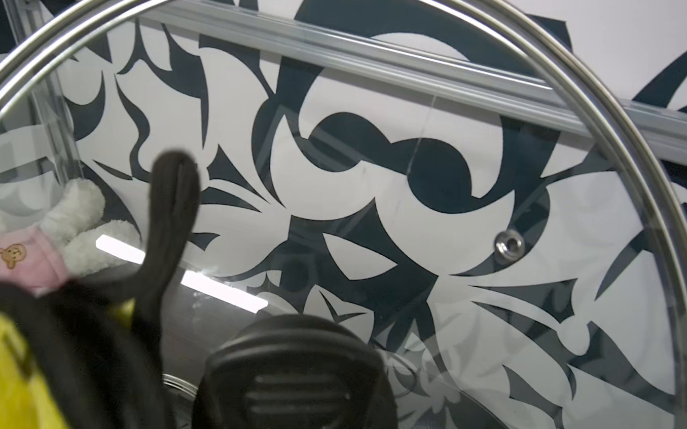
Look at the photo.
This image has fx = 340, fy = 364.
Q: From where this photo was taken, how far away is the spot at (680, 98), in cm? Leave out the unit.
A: 32.1
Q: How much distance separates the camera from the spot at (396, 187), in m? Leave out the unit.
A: 0.445
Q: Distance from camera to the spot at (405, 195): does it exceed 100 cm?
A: no
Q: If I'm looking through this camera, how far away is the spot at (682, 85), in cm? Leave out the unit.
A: 31.7
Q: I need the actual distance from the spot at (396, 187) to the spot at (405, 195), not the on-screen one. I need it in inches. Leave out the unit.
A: 0.6
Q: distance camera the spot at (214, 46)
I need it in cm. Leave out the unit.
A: 44.2
